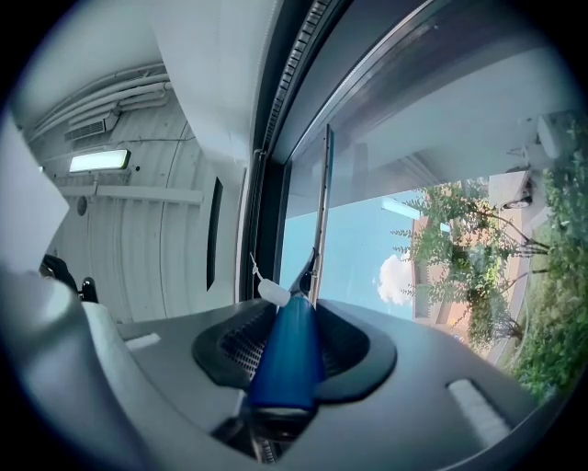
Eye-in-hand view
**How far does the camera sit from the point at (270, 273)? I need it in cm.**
43.5

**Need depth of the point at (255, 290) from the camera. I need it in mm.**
396

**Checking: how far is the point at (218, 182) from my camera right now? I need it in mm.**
1082

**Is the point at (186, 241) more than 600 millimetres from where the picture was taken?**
Yes

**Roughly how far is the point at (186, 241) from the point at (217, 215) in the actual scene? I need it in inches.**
18.7

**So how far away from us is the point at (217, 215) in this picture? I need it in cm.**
108.2

